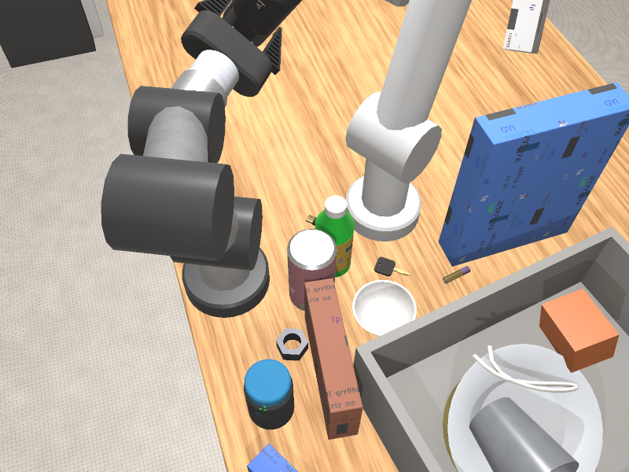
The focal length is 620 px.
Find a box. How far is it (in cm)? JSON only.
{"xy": [332, 359], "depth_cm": 75.8}
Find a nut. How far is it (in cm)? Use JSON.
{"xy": [292, 336], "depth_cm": 87.3}
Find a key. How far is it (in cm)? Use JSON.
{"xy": [388, 267], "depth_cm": 94.8}
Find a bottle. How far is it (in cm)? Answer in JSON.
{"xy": [338, 230], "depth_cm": 85.5}
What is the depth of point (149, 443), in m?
1.48
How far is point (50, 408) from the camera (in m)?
1.52
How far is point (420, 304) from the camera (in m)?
0.92
